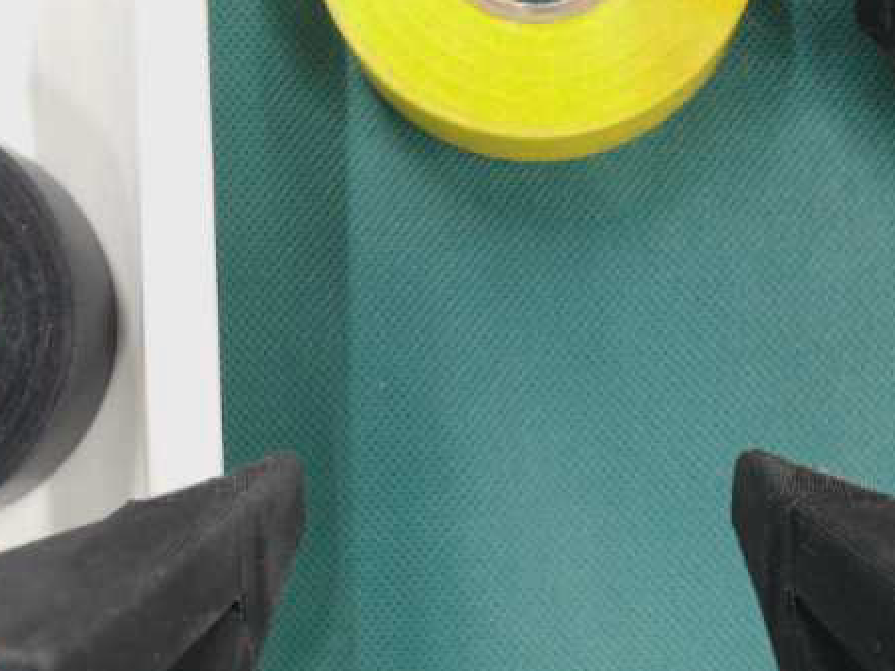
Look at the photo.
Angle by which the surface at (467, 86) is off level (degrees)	2 degrees
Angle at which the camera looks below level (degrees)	84 degrees
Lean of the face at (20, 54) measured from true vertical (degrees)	88 degrees
